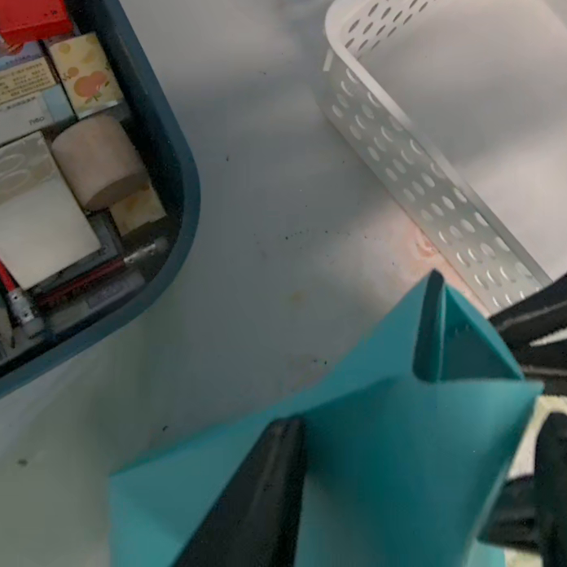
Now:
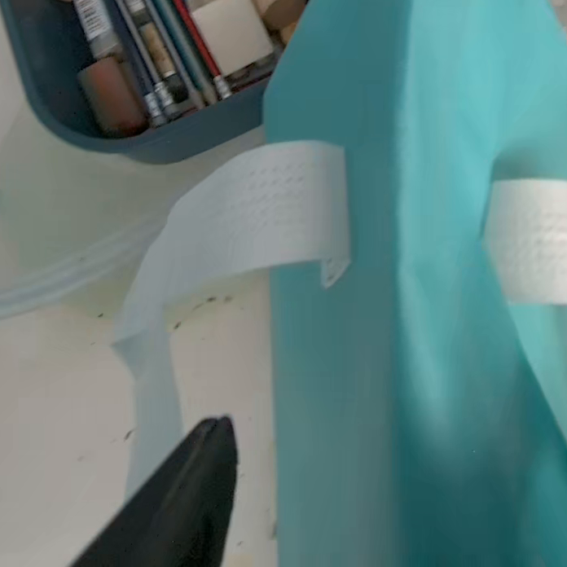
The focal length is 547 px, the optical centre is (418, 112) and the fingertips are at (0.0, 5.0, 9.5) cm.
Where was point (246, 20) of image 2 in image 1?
[61, 216]
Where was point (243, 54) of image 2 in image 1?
[57, 259]
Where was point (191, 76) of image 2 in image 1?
out of view
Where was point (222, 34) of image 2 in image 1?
[23, 238]
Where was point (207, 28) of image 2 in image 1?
[0, 232]
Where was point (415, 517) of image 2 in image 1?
out of view
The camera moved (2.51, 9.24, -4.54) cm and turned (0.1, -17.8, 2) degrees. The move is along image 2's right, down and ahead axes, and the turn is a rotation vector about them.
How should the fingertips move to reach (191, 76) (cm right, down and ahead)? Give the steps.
Match in image 1: out of view, so can't triangulate
Depth ≈ 31.6 cm
Right of the camera ≈ -13.1 cm
Down from the camera ≈ -1.9 cm
From the fingertips = (right, down, depth) − fingertips = (-13.1, -1.9, 31.6) − (0.0, 5.0, 9.5) = (-13.1, -6.9, 22.1) cm
Between the fingers? no
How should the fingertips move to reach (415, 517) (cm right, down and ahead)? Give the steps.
Match in image 1: out of view, so can't triangulate
Depth ≈ 7.9 cm
Right of the camera ≈ 0.0 cm
Down from the camera ≈ 5.5 cm
From the fingertips = (right, down, depth) − fingertips = (0.0, 5.5, 7.9) − (0.0, 5.0, 9.5) = (0.0, 0.5, -1.6) cm
Between the fingers? yes
